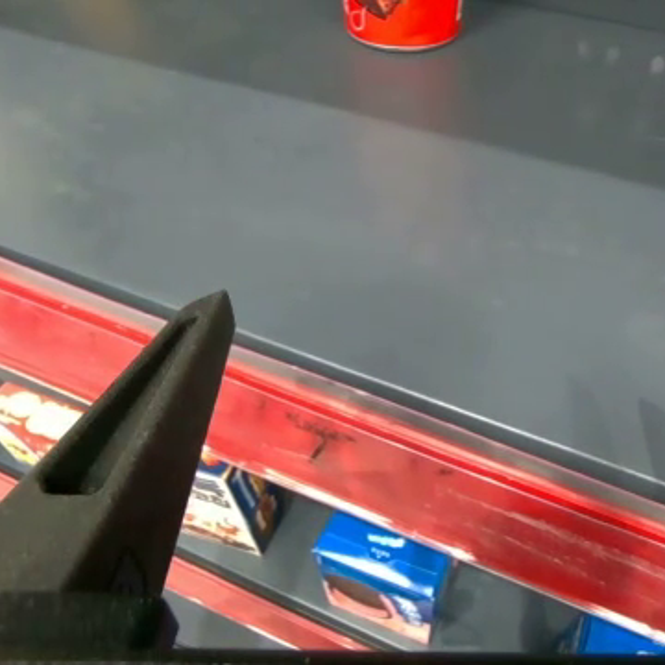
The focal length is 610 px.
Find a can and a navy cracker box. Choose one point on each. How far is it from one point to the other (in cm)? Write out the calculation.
Can: pixel (411, 36), depth ≈ 32.1 cm
Navy cracker box: pixel (385, 573), depth ≈ 40.6 cm
Difference in the image plane ≈ 31.7 cm
Depth difference = 40.6 − 32.1 = 8.5 cm
Distance = √(difference in the image plane² + depth difference²) = √(31.7² + 8.5²) = 32.8 cm
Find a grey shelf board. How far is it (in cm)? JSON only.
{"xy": [471, 211], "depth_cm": 22.7}
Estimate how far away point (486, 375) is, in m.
0.18
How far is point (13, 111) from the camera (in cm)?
26.1
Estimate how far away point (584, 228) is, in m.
0.22
